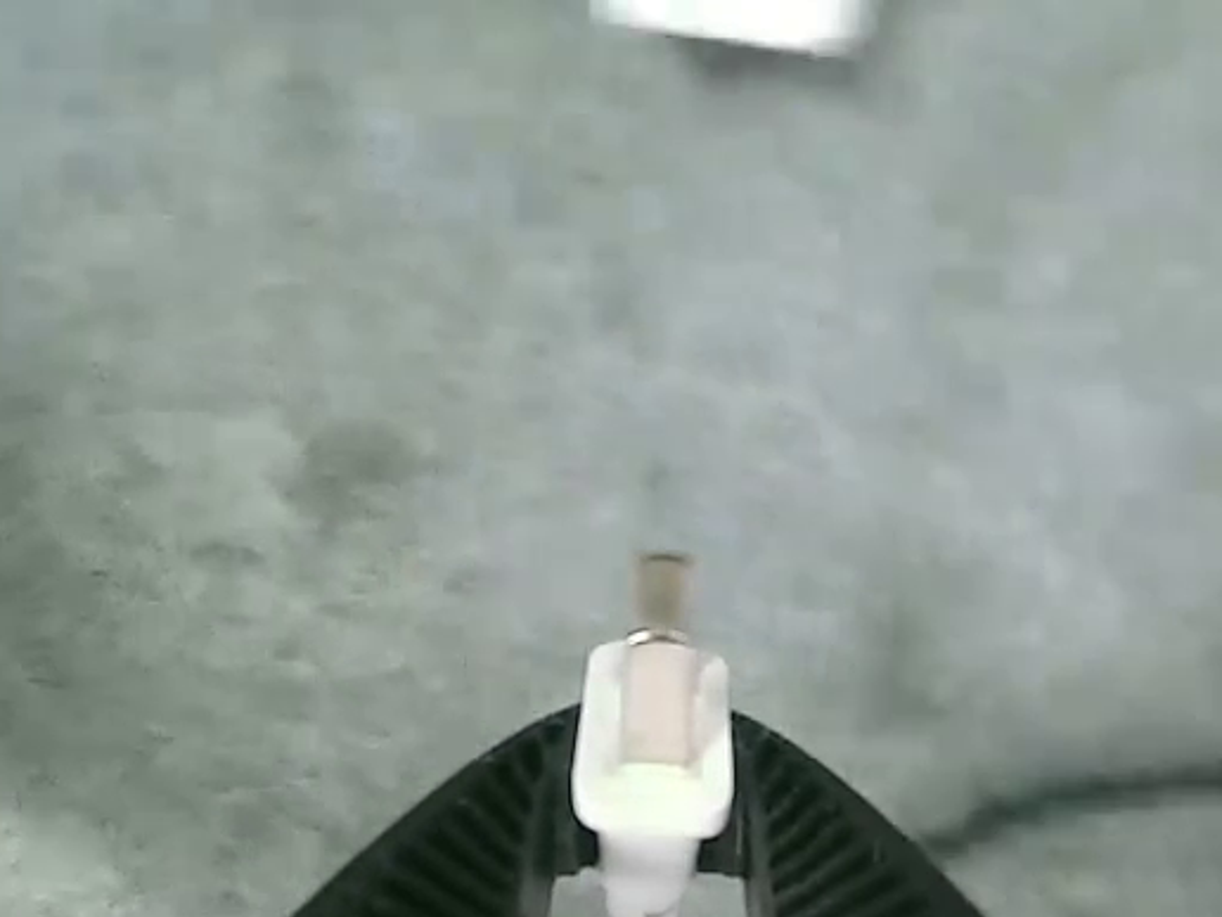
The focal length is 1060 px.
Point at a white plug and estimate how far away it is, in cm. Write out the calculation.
Position in the image: (652, 764)
Edge pixels: (574, 774), (732, 774)
Size in pixels = 732 - 574 = 158 px
Actual size: about 1.7 cm
Distance from the camera = focal length * actual size / size in pixels = 1060 * 1.7 / 158 = 11.4 cm
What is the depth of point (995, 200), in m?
0.152
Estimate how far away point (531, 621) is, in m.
0.197
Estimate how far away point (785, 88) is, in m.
0.149
